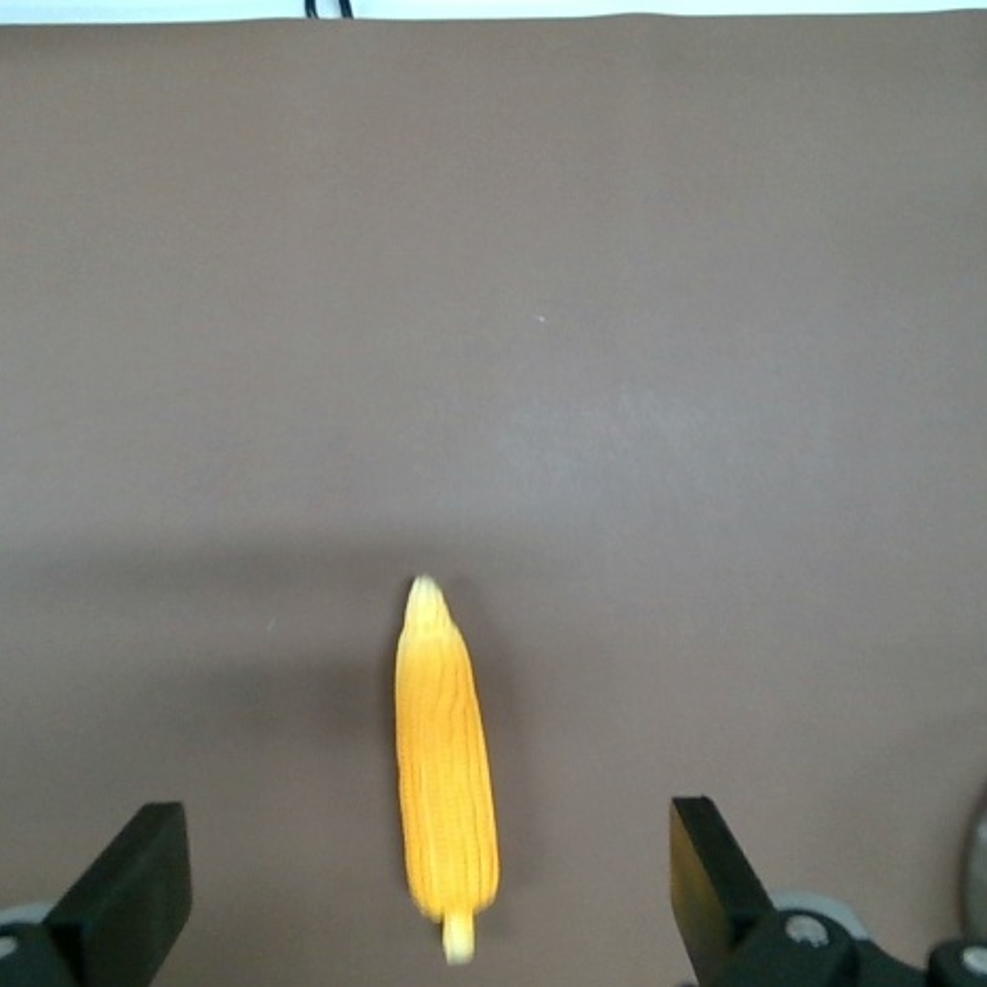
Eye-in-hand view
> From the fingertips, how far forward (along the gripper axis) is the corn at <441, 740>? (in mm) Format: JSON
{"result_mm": 256}
